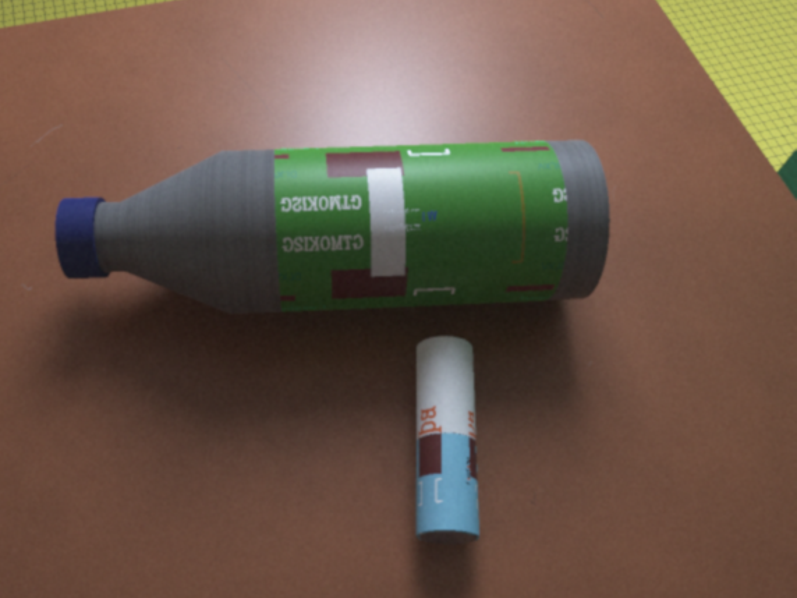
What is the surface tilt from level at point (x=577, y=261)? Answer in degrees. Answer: 63°.
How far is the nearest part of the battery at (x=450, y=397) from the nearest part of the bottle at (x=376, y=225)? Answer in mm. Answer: 13 mm.
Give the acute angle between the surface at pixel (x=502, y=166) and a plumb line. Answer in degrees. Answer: 84°.
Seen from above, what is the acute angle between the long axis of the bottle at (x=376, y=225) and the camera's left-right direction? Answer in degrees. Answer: 6°.
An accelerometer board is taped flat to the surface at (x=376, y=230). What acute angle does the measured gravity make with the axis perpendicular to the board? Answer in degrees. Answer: 37°.
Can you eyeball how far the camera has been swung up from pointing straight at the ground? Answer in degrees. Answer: 30°.
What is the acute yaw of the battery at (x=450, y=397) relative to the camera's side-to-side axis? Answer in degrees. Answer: 89°.
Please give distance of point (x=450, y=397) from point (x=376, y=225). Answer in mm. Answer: 66 mm.
